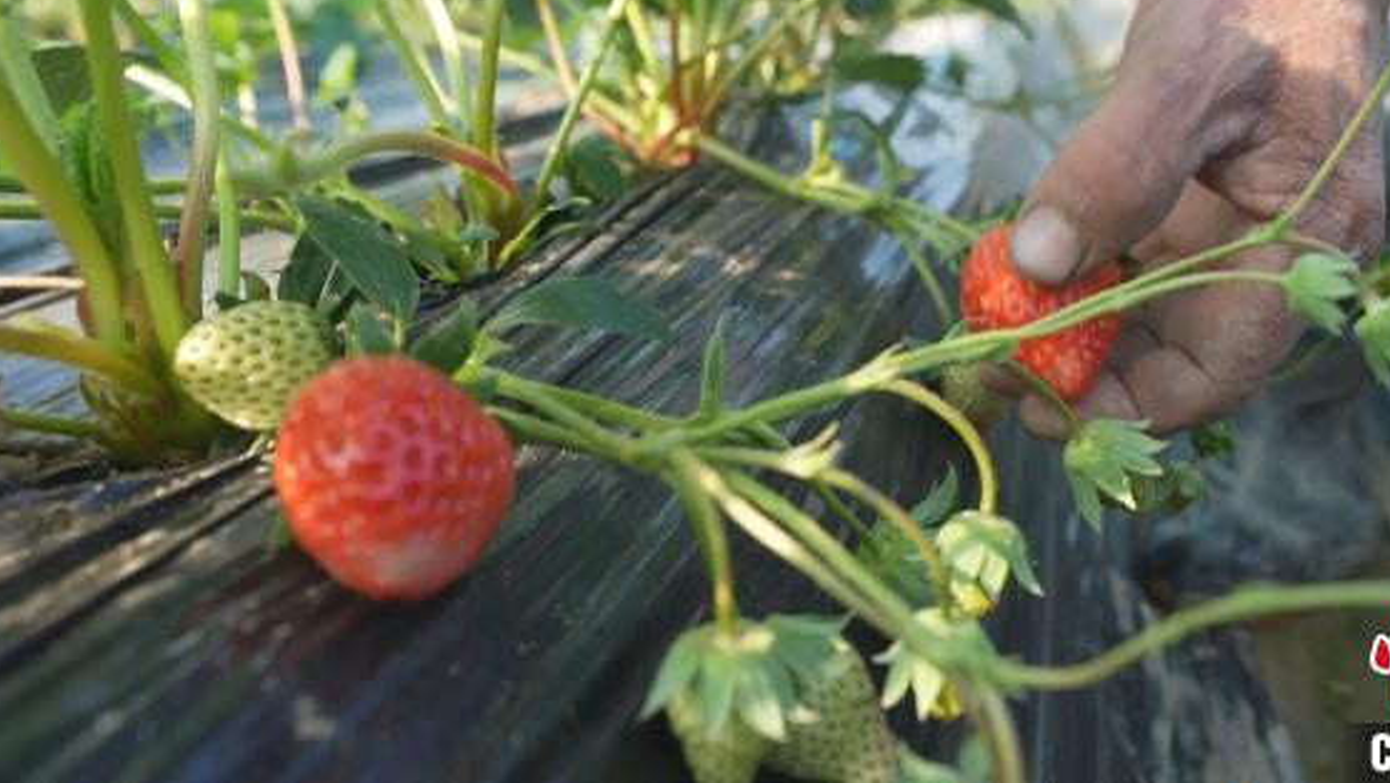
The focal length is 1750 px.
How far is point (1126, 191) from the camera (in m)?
0.329
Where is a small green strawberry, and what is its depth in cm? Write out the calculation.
Pixel: (253, 361)
Endpoints: (183, 386), (328, 333)
Apparent size = sqrt((328 - 183)^2 + (386 - 333)^2) = 154 px
Physical size: about 2.4 cm
Distance = focal length * physical size / apparent size = 1750 * 2.4 / 154 = 27.3 cm
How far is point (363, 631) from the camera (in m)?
0.245
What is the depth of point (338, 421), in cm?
23.3
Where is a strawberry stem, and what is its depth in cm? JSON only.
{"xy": [196, 78], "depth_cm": 31.1}
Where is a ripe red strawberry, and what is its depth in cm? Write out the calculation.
Pixel: (391, 476)
Endpoints: (321, 373), (461, 576)
Apparent size = sqrt((461 - 321)^2 + (576 - 373)^2) = 247 px
Physical size: about 3.3 cm
Distance = focal length * physical size / apparent size = 1750 * 3.3 / 247 = 23.4 cm
